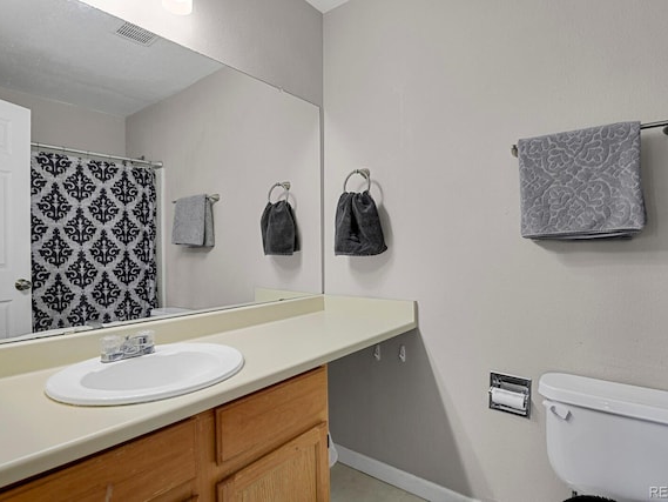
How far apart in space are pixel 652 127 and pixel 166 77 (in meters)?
1.65

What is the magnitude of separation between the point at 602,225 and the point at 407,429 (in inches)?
47.0

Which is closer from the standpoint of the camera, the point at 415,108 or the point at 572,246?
the point at 572,246

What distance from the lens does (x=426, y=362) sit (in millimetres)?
1686

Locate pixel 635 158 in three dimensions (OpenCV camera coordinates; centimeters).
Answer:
(91, -28, 111)

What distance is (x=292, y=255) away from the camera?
1973mm

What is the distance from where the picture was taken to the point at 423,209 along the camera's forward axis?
1.67 metres

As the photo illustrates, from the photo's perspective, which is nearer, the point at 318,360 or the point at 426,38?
the point at 318,360

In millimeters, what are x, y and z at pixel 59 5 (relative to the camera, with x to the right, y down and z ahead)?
(-834, -747, 1201)

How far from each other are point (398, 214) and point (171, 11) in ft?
3.87

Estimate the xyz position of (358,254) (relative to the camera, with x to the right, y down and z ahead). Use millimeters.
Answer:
(116, 16, 1752)

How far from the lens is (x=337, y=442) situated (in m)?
2.03

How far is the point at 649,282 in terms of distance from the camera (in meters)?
1.18

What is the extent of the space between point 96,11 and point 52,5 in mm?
117

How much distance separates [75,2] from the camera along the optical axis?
1225 mm

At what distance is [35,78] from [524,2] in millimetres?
1655

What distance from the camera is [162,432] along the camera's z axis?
839mm

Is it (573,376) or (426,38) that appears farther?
(426,38)

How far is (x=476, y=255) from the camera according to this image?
4.98 ft

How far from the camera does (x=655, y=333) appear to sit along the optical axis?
1173 millimetres

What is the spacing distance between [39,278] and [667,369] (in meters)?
1.93
